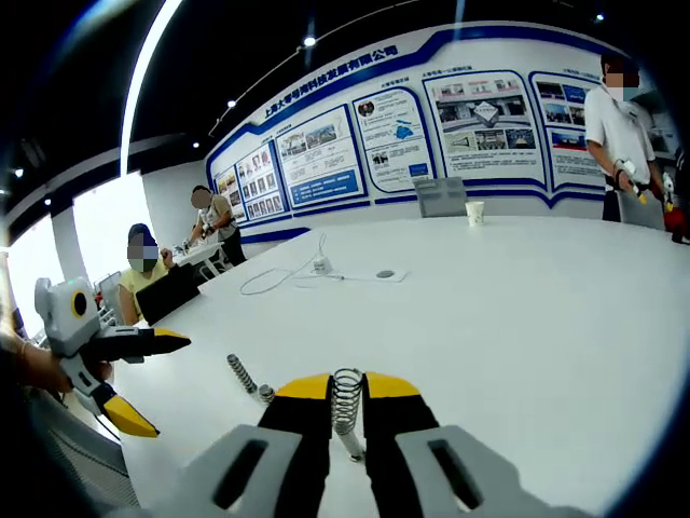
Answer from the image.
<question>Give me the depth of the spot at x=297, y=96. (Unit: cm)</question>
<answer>Approximately 218.7 cm.</answer>
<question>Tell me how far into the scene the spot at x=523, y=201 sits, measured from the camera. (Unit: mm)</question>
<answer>Approximately 1506 mm.</answer>
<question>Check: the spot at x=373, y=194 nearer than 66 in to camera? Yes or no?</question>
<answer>No.</answer>
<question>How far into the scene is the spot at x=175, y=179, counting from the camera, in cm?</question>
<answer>Approximately 339.8 cm.</answer>
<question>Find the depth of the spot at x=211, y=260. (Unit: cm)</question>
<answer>Approximately 208.8 cm.</answer>
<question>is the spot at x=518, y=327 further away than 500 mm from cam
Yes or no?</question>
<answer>No.</answer>
